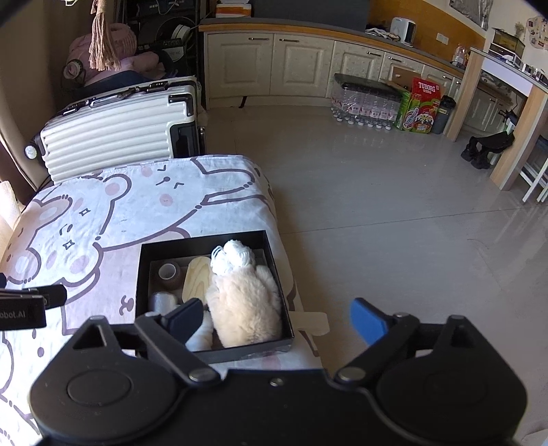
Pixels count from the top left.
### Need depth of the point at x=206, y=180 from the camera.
approx. 572 millimeters

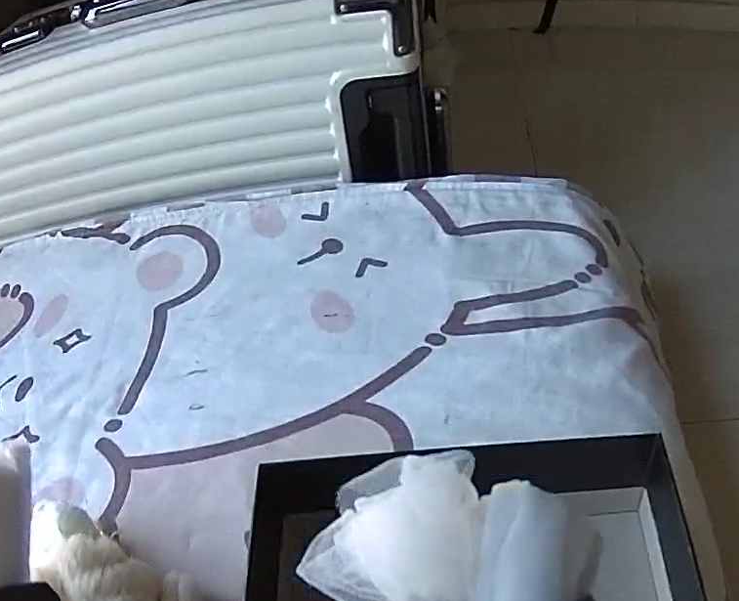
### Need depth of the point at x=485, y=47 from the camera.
approx. 1333 millimeters

